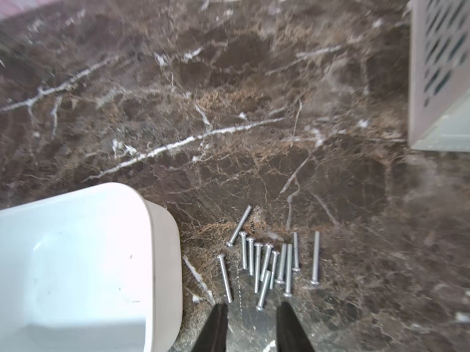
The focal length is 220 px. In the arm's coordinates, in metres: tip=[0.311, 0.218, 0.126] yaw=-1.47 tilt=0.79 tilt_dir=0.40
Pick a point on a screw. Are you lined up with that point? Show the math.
Screw: at (232, 240)
Going straight down, the gripper lands at: (283, 288)
Gap right in the picture: about -0.048 m
Gap up in the picture: about 0.041 m
Picture right, in the arm's axes = (cos(yaw), sin(yaw)) = (cos(-1.47), sin(-1.47)) = (0.101, -0.995)
Picture up, in the arm's axes = (-sin(yaw), cos(yaw)) = (0.995, 0.101)
Move = gap right * picture right + gap up * picture up = -0.048 * (0.101, -0.995) + 0.041 * (0.995, 0.101) = (0.036, 0.052) m
Target = tip + move = (0.311, 0.218) + (0.036, 0.052) = (0.347, 0.270) m
Length of the move = sqrt(0.036^2 + 0.052^2) = 0.063 m
Lined up (within 0.02 m)? 0.063 >= 0.02, so no
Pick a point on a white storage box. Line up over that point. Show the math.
White storage box: at (62, 311)
Going straight down, the gripper lands at: (283, 288)
Gap right in the picture: about -0.268 m
Gap up in the picture: about -0.035 m
Picture right, in the arm's axes = (cos(yaw), sin(yaw)) = (cos(-1.47), sin(-1.47)) = (0.101, -0.995)
Picture up, in the arm's axes = (-sin(yaw), cos(yaw)) = (0.995, 0.101)
Move = gap right * picture right + gap up * picture up = -0.268 * (0.101, -0.995) + (-0.035) * (0.995, 0.101) = (-0.062, 0.263) m
Target = tip + move = (0.311, 0.218) + (-0.062, 0.263) = (0.249, 0.481) m
Length of the move = sqrt((-0.062)^2 + 0.263^2) = 0.270 m
Already lined up (within 0.02 m)? 0.270 >= 0.02, so no
